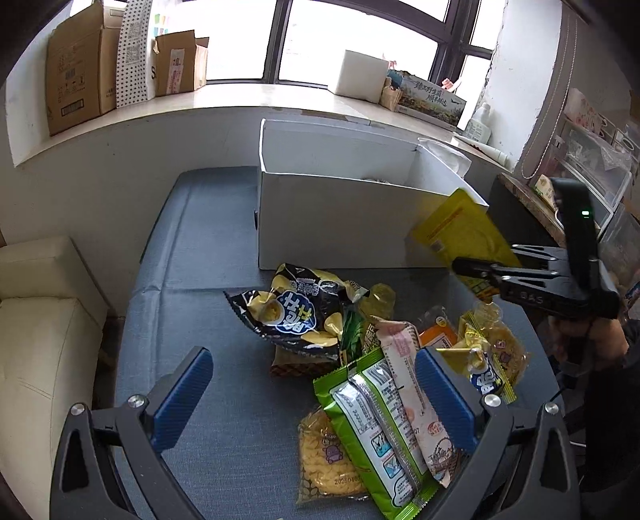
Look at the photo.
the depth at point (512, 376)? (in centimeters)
19.8 centimeters
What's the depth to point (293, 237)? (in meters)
0.248 meters
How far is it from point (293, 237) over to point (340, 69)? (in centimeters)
72.8 centimeters
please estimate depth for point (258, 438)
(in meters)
0.162 meters
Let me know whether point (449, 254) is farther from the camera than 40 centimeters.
No
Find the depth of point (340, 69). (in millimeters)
587 millimeters
